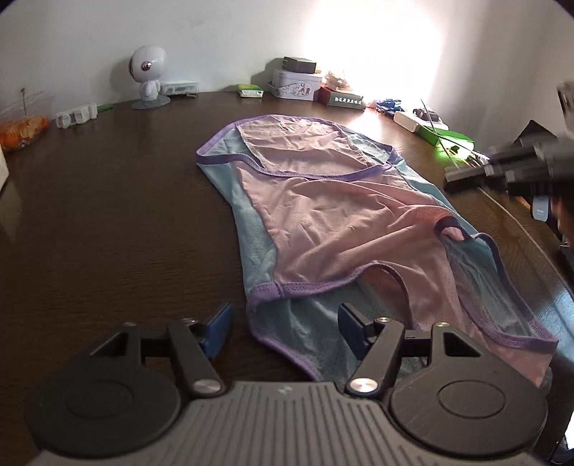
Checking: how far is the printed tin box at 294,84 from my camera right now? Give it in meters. 0.523
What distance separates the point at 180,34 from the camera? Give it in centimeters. 42.8
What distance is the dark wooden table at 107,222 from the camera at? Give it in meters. 0.211
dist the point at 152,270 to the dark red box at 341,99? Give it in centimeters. 54.7
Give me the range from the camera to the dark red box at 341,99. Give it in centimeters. 54.1
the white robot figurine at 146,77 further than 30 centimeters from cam Yes
